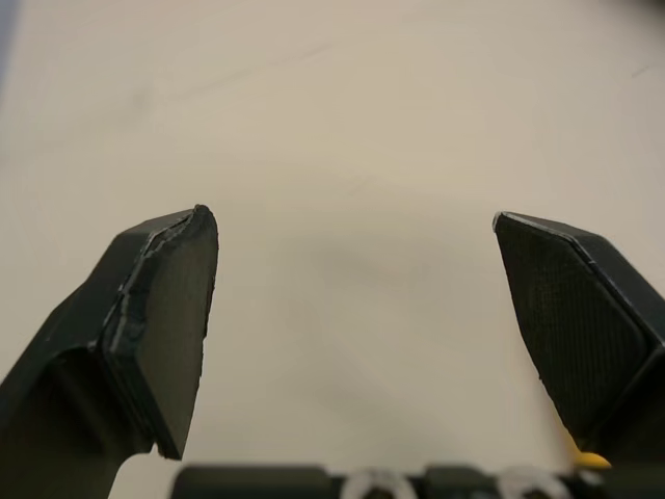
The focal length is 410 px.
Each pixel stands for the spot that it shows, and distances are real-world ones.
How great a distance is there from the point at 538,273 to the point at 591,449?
0.031 m

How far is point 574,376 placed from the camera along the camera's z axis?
68mm

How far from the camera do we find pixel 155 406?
0.199ft

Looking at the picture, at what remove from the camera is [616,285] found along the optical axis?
2.43 inches

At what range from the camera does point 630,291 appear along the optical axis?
2.39 inches

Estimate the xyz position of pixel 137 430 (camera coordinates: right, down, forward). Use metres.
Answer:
(-0.030, 0.028, 0.063)

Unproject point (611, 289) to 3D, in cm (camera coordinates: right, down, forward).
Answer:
(4.3, 0.6, 6.2)

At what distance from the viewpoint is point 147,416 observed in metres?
0.061

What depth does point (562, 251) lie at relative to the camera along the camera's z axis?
0.235 ft

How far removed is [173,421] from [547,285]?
7.0cm

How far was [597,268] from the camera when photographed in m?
0.065

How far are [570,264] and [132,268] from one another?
72 mm

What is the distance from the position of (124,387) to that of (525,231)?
79 millimetres

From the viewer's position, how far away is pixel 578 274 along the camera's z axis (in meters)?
0.067

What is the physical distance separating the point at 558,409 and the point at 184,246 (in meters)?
0.073

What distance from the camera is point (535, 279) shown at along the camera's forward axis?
80mm

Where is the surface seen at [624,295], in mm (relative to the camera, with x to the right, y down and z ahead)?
(44, 7, 60)
